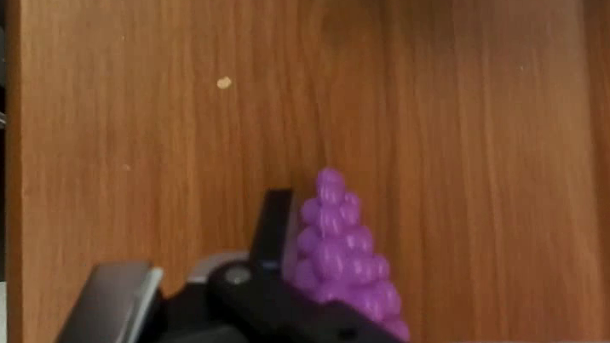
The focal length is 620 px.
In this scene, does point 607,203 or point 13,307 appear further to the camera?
point 607,203

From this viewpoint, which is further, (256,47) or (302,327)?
(256,47)

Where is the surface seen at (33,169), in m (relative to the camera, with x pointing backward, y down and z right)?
(-0.235, -0.001, -0.097)

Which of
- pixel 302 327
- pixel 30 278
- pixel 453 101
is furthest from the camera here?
pixel 453 101

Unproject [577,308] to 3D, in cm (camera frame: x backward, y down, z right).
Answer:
(-28.5, 6.4, 12.7)

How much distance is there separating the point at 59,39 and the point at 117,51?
0.067 ft

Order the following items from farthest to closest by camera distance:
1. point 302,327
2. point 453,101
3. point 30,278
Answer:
point 453,101, point 30,278, point 302,327

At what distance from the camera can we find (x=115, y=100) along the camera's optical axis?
24.3 centimetres

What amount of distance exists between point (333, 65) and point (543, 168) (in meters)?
0.110

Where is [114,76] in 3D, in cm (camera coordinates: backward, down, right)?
(-24.4, -3.7, -7.2)

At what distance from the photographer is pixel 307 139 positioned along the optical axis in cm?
26.0

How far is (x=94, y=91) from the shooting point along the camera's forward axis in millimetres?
242

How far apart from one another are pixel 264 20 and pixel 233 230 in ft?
0.284

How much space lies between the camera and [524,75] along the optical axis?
28.2 cm

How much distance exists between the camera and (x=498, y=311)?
27.7cm

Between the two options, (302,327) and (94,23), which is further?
(94,23)

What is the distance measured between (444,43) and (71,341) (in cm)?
21.6

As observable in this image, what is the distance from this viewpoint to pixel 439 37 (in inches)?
10.78

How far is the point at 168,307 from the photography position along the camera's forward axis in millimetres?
117

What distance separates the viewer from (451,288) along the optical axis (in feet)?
0.893

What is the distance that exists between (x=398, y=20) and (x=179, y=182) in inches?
4.56

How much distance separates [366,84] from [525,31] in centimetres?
8.4

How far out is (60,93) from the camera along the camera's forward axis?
239 millimetres
